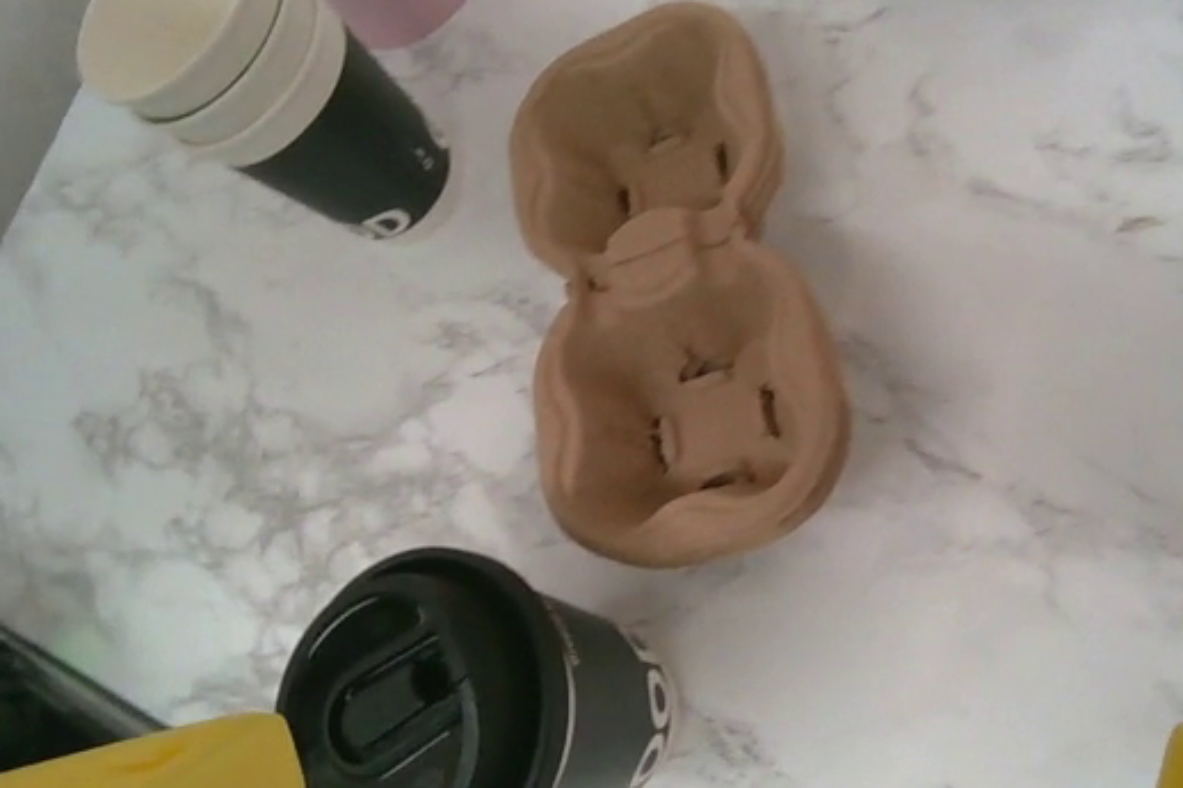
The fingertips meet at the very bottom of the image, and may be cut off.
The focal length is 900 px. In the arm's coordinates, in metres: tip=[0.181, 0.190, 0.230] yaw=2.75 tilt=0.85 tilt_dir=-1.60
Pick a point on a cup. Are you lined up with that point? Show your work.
Cup: pixel (467, 716)
Where the gripper would land if lowered vertically: (989, 753)
Error right in the picture: about -0.104 m
Error up in the picture: about 0.008 m
Picture right, in the arm's axes = (cos(yaw), sin(yaw)) = (cos(2.75), sin(2.75)) = (-0.924, 0.382)
Picture up, in the arm's axes = (-sin(yaw), cos(yaw)) = (-0.382, -0.924)
Move = error right * picture right + error up * picture up = -0.104 * (-0.924, 0.382) + 0.008 * (-0.382, -0.924) = (0.093, -0.047) m
New position = tip + move = (0.181, 0.190) + (0.093, -0.047) = (0.274, 0.143) m
Distance to move = sqrt(0.093^2 + (-0.047)^2) = 0.104 m
Lined up (within 0.02 m)? 0.104 >= 0.02, so no
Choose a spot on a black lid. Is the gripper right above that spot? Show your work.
Black lid: pixel (412, 688)
Where the gripper would land if lowered vertically: (989, 753)
Error right in the picture: about -0.124 m
Error up in the picture: about 0.015 m
Picture right, in the arm's axes = (cos(yaw), sin(yaw)) = (cos(2.75), sin(2.75)) = (-0.924, 0.382)
Picture up, in the arm's axes = (-sin(yaw), cos(yaw)) = (-0.382, -0.924)
Move = error right * picture right + error up * picture up = -0.124 * (-0.924, 0.382) + 0.015 * (-0.382, -0.924) = (0.109, -0.061) m
New position = tip + move = (0.181, 0.190) + (0.109, -0.061) = (0.290, 0.129) m
Distance to move = sqrt(0.109^2 + (-0.061)^2) = 0.125 m
Lined up (within 0.02 m)? 0.125 >= 0.02, so no
